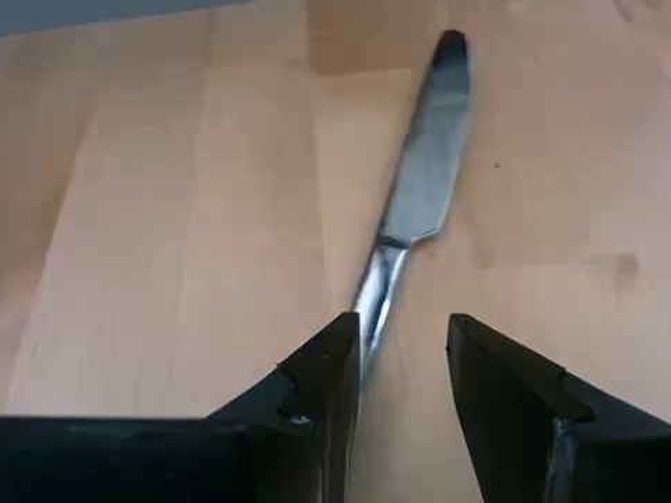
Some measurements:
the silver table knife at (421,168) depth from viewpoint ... 15.5 cm
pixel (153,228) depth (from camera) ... 15.6 cm
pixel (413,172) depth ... 15.4 cm
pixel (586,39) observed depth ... 19.0 cm
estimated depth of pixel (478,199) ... 15.1 cm
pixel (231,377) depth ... 12.5 cm
